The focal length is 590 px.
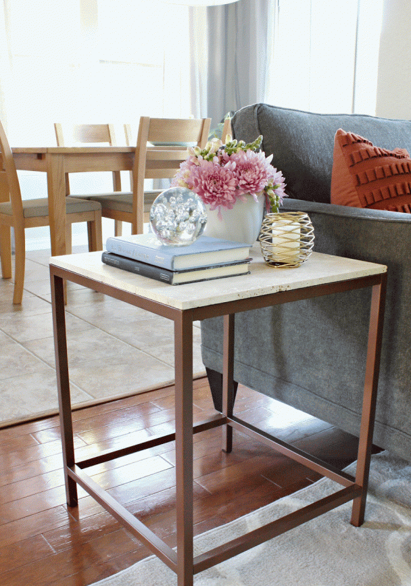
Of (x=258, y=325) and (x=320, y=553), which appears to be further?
(x=258, y=325)

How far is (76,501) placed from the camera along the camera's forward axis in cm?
127

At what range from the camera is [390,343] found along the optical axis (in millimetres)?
1189

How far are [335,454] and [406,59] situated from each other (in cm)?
301

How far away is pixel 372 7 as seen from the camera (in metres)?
4.07

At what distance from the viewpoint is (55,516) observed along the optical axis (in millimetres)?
1244

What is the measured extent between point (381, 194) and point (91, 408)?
1.02 meters

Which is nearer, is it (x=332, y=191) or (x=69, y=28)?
(x=332, y=191)

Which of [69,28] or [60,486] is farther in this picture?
[69,28]

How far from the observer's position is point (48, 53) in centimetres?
427

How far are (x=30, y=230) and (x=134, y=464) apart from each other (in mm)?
3338

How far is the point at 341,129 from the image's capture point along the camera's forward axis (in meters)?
1.50

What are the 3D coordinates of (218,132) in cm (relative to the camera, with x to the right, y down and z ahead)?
(9, -111, 410)

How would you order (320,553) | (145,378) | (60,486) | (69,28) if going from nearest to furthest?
(320,553) < (60,486) < (145,378) < (69,28)

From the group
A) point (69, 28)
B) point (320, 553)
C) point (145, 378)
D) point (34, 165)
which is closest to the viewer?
point (320, 553)

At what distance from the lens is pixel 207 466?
143 cm

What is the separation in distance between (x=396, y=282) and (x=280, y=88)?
12.9 feet

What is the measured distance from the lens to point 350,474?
1.39 m

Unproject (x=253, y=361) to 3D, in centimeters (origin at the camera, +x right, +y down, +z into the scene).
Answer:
(12, 18, 150)

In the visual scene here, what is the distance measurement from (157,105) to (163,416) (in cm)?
366

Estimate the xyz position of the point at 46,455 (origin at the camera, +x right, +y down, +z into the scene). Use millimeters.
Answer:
(-405, 416, 1492)

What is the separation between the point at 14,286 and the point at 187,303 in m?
2.34

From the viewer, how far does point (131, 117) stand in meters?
4.75
